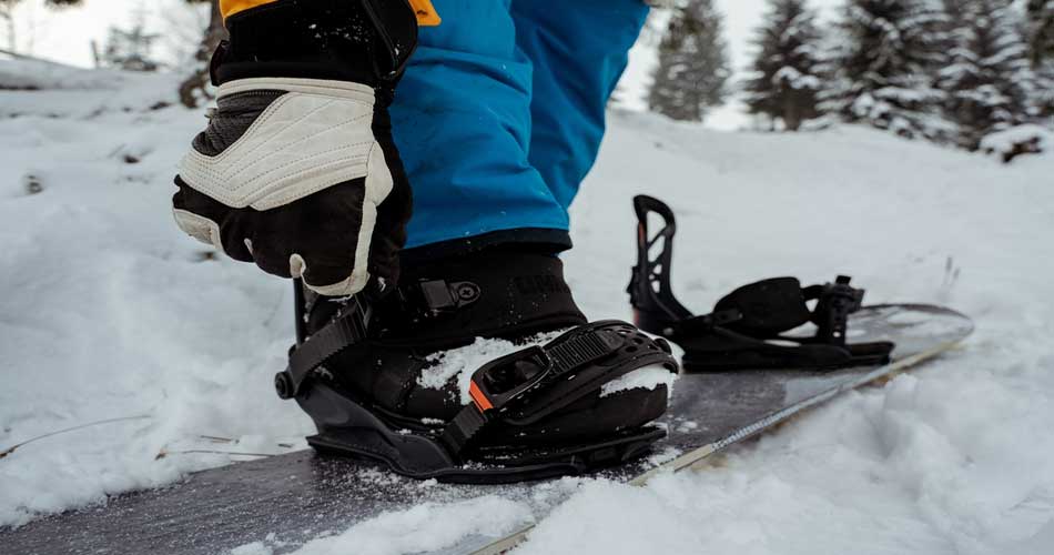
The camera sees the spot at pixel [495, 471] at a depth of 0.638 metres.
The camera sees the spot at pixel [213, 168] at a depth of 0.604 metres.
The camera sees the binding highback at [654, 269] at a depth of 1.173 metres.
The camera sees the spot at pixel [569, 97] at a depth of 0.998 metres.
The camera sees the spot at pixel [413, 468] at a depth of 0.672 metres.
